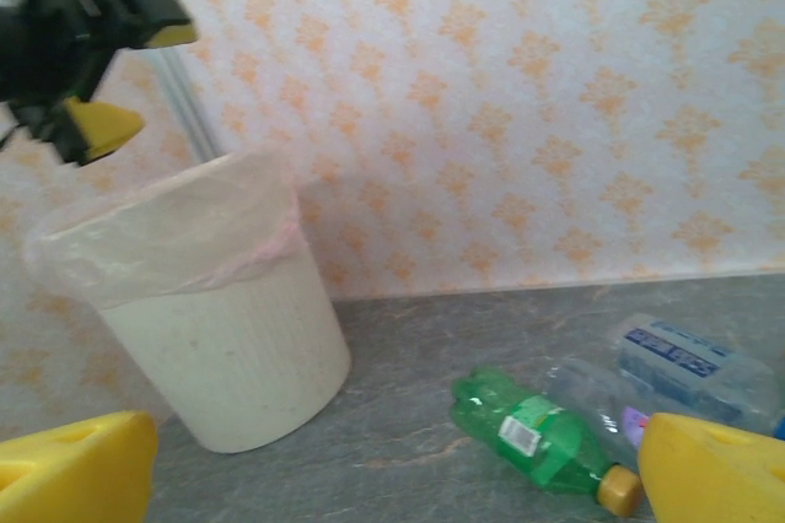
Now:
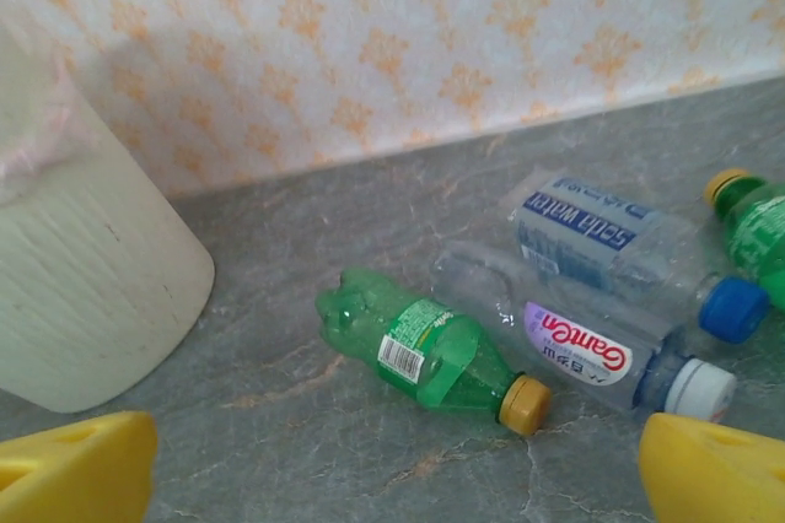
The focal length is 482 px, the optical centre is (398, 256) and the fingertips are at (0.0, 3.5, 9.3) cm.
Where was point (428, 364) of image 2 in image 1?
[541, 443]
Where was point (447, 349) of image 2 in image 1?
[557, 435]
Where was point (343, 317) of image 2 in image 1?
[471, 401]
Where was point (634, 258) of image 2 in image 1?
[717, 385]
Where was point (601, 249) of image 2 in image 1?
[689, 375]
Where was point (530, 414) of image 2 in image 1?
[624, 496]
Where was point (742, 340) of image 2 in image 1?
out of view
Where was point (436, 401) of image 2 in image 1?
[545, 478]
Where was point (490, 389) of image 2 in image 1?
[591, 473]
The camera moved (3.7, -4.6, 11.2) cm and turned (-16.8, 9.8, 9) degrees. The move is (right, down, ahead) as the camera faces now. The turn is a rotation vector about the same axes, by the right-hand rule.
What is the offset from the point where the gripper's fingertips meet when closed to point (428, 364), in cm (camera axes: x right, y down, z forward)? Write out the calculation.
Match in image 1: (541, 443)
Lens distortion: small
Corrected for the turn = (541, 443) rotated by (16.8, -9.8, -9) degrees = (463, 274)
Shift in y = 274 - 364 = -90 px
Pixels from centre = 274 - 256 = 18 px
Depth = (focal length × move down - pixels from centre × move ahead) / shift = (482 × (-4.6) - 18 × 11.2) / (-90) = (-2217.2 - 201.6) / (-90) = -2418.8 / (-90) = 26.9 cm
Right of the camera = (x - centre x) × depth / focal length = (428 - 398) × 26.9 / 482 = 1.7 cm
Down from the camera = (y - centre y) × depth / focal length = (364 - 256) × 26.9 / 482 = 6.0 cm
Offset = (right, down, depth) - fingertips = (1.7, 6.0, 26.9) - (0.0, 3.5, 9.3) = (1.7, 2.5, 17.6) cm
Would the fingertips close on that exact spot? no
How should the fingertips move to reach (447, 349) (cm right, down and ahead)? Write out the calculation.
Match in image 1: (557, 435)
Lens distortion: small
Corrected for the turn = (557, 435) rotated by (16.8, -9.8, -9) degrees = (476, 264)
Shift in y = 264 - 349 = -85 px
Pixels from centre = 264 - 256 = 8 px
Depth = (focal length × move down - pixels from centre × move ahead) / shift = (482 × (-4.6) - 8 × 11.2) / (-85) = (-2217.2 - 89.6) / (-85) = -2306.8 / (-85) = 27.1 cm
Right of the camera = (x - centre x) × depth / focal length = (447 - 398) × 27.1 / 482 = 2.8 cm
Down from the camera = (y - centre y) × depth / focal length = (349 - 256) × 27.1 / 482 = 5.2 cm
Offset = (right, down, depth) - fingertips = (2.8, 5.2, 27.1) - (0.0, 3.5, 9.3) = (2.8, 1.7, 17.8) cm
Would the fingertips close on that exact spot? no
